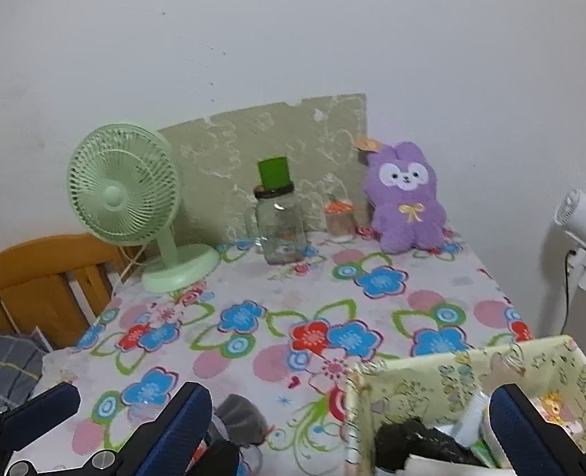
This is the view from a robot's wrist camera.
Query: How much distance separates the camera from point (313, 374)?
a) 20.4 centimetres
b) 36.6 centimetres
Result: b
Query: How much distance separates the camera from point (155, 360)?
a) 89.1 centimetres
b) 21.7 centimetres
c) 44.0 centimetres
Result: c
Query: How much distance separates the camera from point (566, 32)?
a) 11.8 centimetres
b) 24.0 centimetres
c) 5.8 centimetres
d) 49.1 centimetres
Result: d
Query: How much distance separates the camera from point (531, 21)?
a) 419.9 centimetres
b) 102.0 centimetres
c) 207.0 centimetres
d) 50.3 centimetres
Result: d
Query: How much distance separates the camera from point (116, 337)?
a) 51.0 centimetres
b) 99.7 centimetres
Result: a
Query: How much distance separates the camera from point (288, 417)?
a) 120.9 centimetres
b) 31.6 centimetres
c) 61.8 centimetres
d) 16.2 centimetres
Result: b
